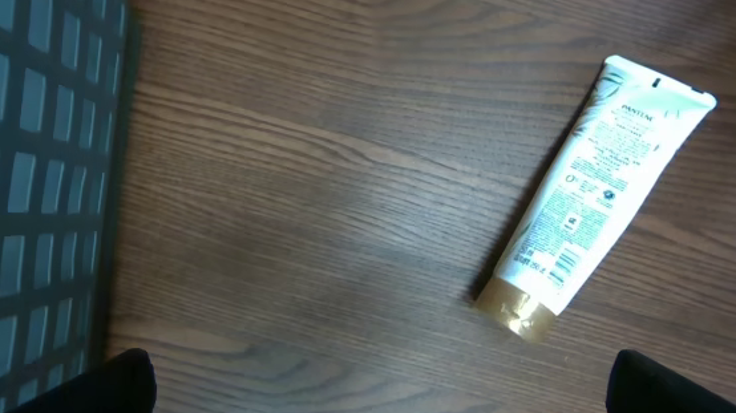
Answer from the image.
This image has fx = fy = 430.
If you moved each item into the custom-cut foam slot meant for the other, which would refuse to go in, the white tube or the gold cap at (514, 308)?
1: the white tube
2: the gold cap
1
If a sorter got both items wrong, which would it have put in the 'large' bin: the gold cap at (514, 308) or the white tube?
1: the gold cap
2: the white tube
1
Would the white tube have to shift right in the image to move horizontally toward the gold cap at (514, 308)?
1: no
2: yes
1
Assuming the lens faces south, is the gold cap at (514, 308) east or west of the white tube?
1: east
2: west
1
